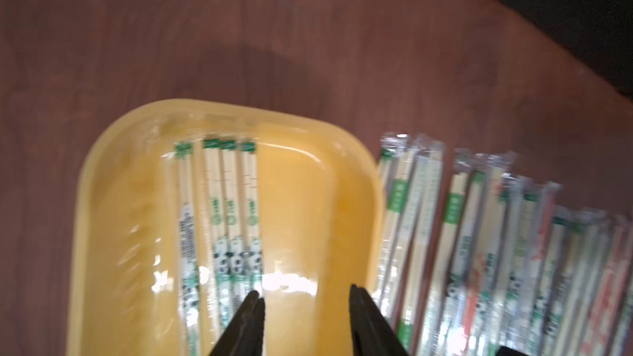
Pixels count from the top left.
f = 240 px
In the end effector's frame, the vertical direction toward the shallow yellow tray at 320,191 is down.
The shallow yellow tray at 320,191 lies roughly 0.11 metres from the fingertips.
